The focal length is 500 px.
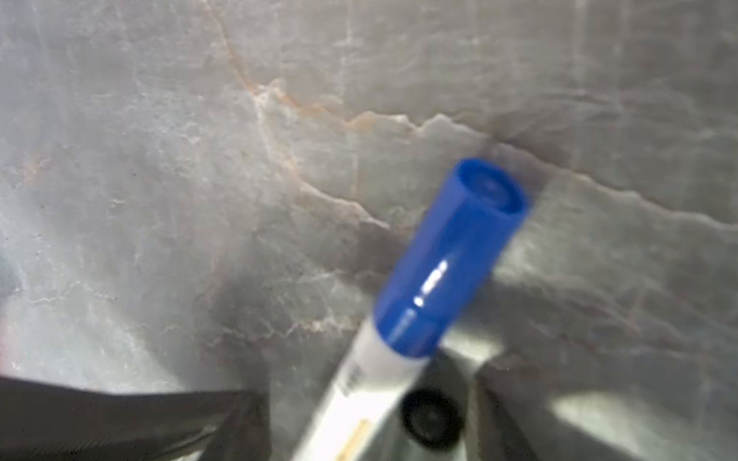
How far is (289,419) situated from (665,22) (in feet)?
0.424

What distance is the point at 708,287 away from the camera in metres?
0.071

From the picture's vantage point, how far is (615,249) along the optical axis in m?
0.077

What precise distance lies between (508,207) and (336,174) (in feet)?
0.134

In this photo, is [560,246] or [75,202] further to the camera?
[75,202]

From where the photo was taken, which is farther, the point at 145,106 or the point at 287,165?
the point at 145,106

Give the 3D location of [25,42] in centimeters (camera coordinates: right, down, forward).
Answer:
(-13.0, -6.7, 17.8)

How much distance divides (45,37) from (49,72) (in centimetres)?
1.2

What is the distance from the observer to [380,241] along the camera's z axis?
0.343 ft

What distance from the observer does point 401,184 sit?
3.77 inches

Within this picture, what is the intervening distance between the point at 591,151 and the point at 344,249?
0.056m

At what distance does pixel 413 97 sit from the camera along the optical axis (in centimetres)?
8.7

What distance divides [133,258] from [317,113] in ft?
0.357

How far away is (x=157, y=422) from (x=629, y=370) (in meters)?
0.112

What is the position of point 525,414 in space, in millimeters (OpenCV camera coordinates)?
(29, 30, 99)

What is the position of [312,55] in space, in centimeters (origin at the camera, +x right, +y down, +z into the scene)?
(-1.1, -3.4, 9.7)

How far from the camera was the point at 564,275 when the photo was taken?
8.3cm

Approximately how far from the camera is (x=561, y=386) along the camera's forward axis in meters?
0.092

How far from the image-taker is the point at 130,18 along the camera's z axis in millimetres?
132

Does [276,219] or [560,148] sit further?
[276,219]

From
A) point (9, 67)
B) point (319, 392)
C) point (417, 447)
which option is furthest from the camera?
point (9, 67)

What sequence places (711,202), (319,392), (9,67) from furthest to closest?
1. (9,67)
2. (319,392)
3. (711,202)

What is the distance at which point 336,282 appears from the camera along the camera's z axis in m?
0.117
